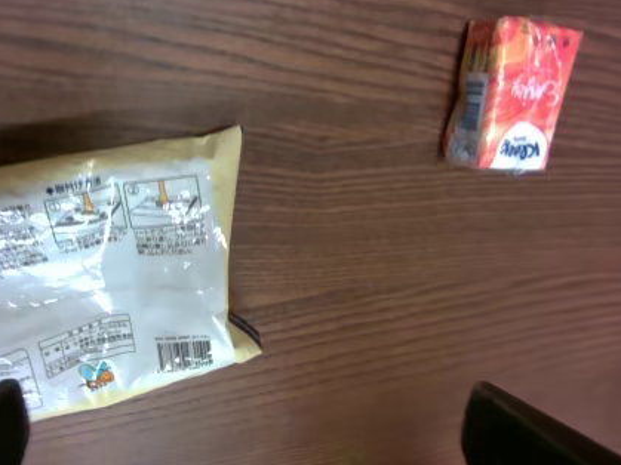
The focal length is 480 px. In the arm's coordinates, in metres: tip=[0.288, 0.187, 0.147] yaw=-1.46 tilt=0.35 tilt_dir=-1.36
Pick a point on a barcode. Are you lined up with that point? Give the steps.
Barcode: at (183, 354)
Spot straight below the gripper: (144, 210)
Offset right in the picture ≈ 0.013 m
Offset up in the picture ≈ -0.074 m
Picture right, in the arm's axes = (cos(yaw), sin(yaw)) = (cos(-1.46), sin(-1.46)) = (0.111, -0.994)
Picture up, in the arm's axes = (-sin(yaw), cos(yaw)) = (0.994, 0.111)
Move = offset right · picture right + offset up · picture up = 0.013 · (0.111, -0.994) + (-0.074) · (0.994, 0.111) = (-0.072, -0.021) m
Goal = tip + move = (0.288, 0.187) + (-0.072, -0.021) = (0.216, 0.166) m
Distance to move = √((-0.072)² + (-0.021)²) = 0.075 m
Lined up (within 0.02 m)? 0.075 ≥ 0.02, so no
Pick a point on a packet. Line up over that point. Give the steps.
Packet: at (519, 57)
Spot straight below the gripper: (144, 210)
Offset right in the picture ≈ 0.188 m
Offset up in the picture ≈ 0.059 m
Picture right, in the arm's axes = (cos(yaw), sin(yaw)) = (cos(-1.46), sin(-1.46)) = (0.111, -0.994)
Picture up, in the arm's axes = (-sin(yaw), cos(yaw)) = (0.994, 0.111)
Move = offset right · picture right + offset up · picture up = 0.188 · (0.111, -0.994) + 0.059 · (0.994, 0.111) = (0.080, -0.180) m
Goal = tip + move = (0.288, 0.187) + (0.080, -0.180) = (0.368, 0.007) m
Distance to move = √(0.080² + (-0.180)²) = 0.197 m
Lined up to begin with (within 0.02 m)? 0.197 ≥ 0.02, so no
